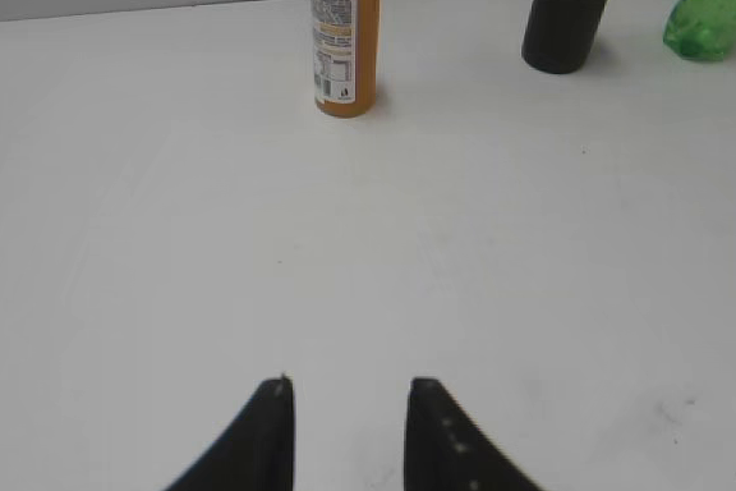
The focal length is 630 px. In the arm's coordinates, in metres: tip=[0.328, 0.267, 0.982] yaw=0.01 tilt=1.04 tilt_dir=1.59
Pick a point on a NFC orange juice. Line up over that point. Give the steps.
NFC orange juice: at (344, 41)
Going straight down, the gripper lands: below the picture
Error right in the picture ~ 0.000 m
Error up in the picture ~ 0.371 m
Picture right, in the arm's axes = (cos(yaw), sin(yaw)) = (cos(0.01), sin(0.01)) = (1.000, 0.010)
Picture up, in the arm's axes = (-sin(yaw), cos(yaw)) = (-0.010, 1.000)
Move = error right * picture right + error up * picture up = 0.000 * (1.000, 0.010) + 0.371 * (-0.010, 1.000) = (-0.004, 0.371) m
New position = tip + move = (0.328, 0.267) + (-0.004, 0.371) = (0.324, 0.638) m
Distance to move = sqrt((-0.004)**2 + 0.371**2) = 0.371 m
Lined up already (within 0.02 m)? 0.371 >= 0.02, so no
